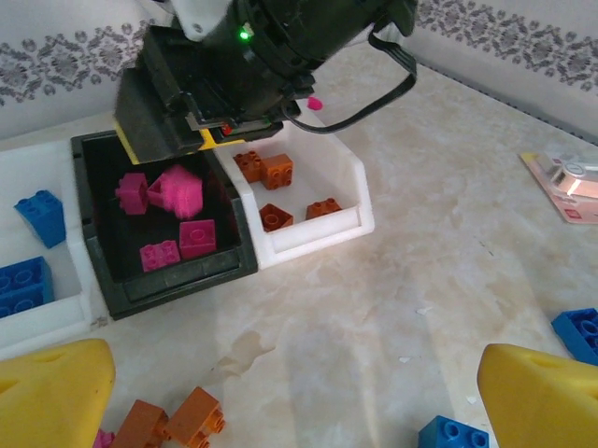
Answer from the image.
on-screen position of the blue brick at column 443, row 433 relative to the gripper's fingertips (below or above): Below.
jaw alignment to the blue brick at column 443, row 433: 9.1 centimetres to the right; 13.9 centimetres down.
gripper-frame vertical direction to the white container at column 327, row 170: Down.
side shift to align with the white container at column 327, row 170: 3.4 centimetres to the right.
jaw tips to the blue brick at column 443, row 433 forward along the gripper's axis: 7.6 centimetres.
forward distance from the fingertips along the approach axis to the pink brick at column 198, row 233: 23.9 centimetres.
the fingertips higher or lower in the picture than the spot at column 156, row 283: Lower.
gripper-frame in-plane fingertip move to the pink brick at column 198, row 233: 9.1 centimetres to the left; 8.6 centimetres down.
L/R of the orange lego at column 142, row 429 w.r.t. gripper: Left.
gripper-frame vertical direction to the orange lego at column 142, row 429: Down.
